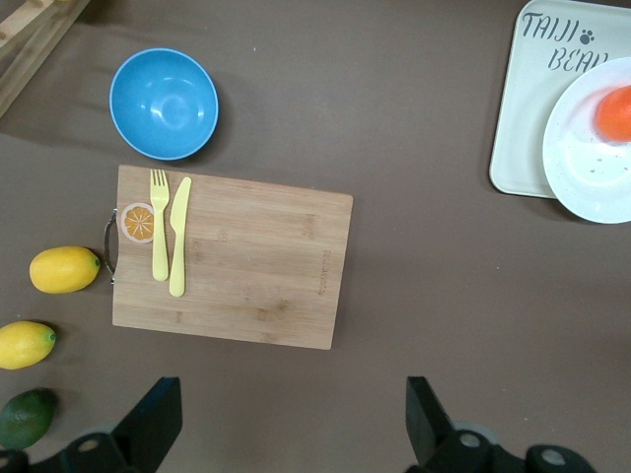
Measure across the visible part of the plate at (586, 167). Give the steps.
Real size ≈ 20.8 cm
Edge pixels: (586, 73), (586, 219)
Apparent size = 219 - 73 = 146 px
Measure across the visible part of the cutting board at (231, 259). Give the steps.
Real size ≈ 32.3 cm
Edge pixels: (119, 244), (342, 274)
Apparent size = √((342 - 119)² + (274 - 244)²) = 225 px
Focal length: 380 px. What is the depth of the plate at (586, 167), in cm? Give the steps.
Distance from the camera = focal length · real size / apparent size = 380 · 20.8 / 146 = 54.1 cm
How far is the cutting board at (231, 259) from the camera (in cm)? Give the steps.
Distance from the camera = focal length · real size / apparent size = 380 · 32.3 / 225 = 54.6 cm
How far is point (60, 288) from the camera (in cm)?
51.0
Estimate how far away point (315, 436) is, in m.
0.62
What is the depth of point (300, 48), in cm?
51.9
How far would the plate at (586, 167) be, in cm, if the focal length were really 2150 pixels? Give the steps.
Distance from the camera = focal length · real size / apparent size = 2150 · 20.8 / 146 = 306.3 cm
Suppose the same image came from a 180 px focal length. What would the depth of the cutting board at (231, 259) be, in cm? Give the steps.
Distance from the camera = focal length · real size / apparent size = 180 · 32.3 / 225 = 25.8 cm
